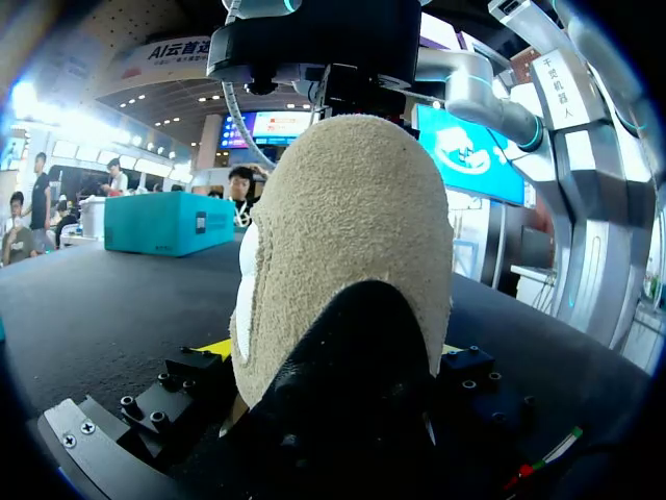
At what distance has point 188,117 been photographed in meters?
5.035

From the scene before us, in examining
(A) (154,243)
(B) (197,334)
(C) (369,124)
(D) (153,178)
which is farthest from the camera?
(D) (153,178)

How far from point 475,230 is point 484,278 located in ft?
4.729

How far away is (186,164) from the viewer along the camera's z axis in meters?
5.517

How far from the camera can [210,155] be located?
5.620 m

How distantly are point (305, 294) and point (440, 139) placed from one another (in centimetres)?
179.5

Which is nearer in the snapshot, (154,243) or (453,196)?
(154,243)

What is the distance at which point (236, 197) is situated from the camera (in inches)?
60.99

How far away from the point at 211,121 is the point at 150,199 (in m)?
7.437

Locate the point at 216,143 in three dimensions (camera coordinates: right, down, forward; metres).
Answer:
(-3.626, -3.549, 5.668)

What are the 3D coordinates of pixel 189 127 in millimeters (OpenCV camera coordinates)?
(-4602, -4151, 5190)

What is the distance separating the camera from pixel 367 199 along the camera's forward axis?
1.97 inches

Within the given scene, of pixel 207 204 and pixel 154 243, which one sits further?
pixel 207 204

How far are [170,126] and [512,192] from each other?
27.868ft

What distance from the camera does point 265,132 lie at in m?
6.102

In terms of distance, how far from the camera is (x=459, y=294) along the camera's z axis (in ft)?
1.017

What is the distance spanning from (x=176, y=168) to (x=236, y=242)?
711.2 cm

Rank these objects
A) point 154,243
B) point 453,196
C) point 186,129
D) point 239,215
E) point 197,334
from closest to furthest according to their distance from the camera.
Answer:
point 197,334, point 154,243, point 239,215, point 453,196, point 186,129

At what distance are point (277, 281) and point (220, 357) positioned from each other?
0.155 feet

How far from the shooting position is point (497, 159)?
128.8cm

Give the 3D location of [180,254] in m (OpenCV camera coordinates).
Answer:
(-0.322, -0.001, 0.392)

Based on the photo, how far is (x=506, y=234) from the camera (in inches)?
60.77
